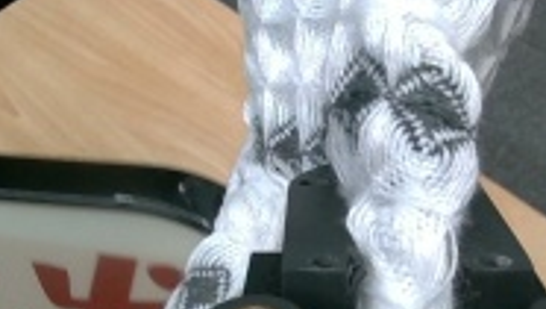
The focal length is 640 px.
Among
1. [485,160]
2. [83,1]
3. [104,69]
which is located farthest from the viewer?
[485,160]

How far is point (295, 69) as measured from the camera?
112mm

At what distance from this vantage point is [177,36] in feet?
1.88

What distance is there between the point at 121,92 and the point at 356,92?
478 millimetres

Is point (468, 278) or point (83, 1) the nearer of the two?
point (468, 278)

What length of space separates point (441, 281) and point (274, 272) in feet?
0.07

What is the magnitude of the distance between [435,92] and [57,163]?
0.08m

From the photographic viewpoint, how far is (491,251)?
7.9cm

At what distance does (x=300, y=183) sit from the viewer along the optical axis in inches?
3.83

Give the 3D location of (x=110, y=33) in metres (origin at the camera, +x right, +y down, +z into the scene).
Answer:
(-0.143, -0.107, 0.587)

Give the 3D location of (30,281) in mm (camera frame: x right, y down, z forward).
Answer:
(-55, 29, 149)

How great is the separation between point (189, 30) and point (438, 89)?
50.9cm

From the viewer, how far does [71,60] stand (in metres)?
0.57

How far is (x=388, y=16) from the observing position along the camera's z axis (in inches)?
3.43

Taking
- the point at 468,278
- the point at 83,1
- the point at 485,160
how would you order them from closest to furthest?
the point at 468,278 < the point at 83,1 < the point at 485,160

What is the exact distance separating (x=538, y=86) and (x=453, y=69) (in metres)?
1.29

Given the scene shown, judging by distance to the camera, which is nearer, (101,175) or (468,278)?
(468,278)

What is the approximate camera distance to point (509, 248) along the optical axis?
7.9 centimetres

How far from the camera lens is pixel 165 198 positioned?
123mm

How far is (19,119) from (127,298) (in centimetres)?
44.1

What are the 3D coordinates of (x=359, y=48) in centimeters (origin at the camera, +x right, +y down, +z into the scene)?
(1.2, -1.5, 8.9)

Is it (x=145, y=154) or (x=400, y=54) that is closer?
(x=400, y=54)

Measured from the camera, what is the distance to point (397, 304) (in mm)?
76
